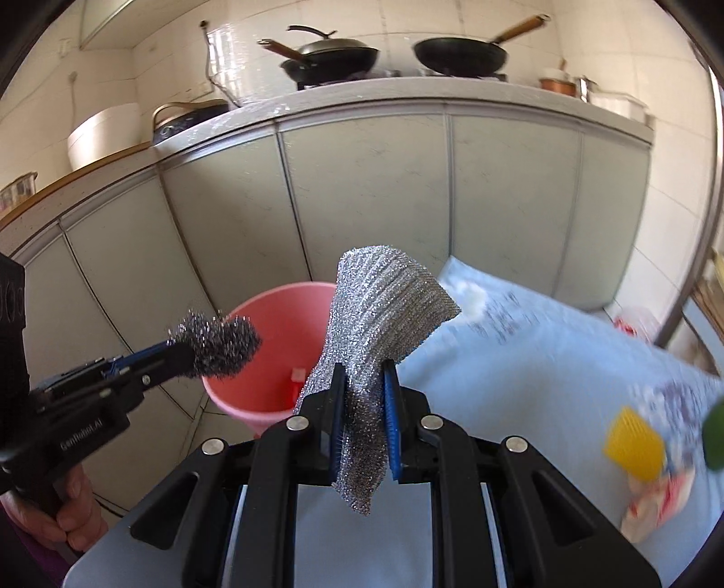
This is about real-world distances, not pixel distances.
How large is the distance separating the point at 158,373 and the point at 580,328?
396 millimetres

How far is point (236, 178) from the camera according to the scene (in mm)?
615

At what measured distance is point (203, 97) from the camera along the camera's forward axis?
870 millimetres

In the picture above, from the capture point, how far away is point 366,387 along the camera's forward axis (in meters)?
0.112

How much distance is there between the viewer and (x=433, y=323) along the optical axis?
5.38 inches

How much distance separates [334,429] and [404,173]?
0.637m

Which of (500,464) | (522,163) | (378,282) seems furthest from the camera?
(522,163)

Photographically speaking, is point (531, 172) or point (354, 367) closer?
point (354, 367)

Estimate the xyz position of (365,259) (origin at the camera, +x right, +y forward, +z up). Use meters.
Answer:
(0.001, 0.158, 0.022)

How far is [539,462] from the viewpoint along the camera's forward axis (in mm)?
55

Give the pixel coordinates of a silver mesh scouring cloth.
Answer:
(380, 312)

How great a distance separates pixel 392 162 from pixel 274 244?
38.3 centimetres

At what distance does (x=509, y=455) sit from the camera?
6.0 cm

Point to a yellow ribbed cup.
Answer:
[634, 448]

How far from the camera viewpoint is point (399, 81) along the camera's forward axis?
46.0 centimetres

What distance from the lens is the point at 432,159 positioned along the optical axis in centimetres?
58.2

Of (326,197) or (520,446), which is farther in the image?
(326,197)

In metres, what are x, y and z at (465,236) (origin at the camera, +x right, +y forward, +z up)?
(0.276, 0.704, 0.167)

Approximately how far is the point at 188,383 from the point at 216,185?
581 millimetres
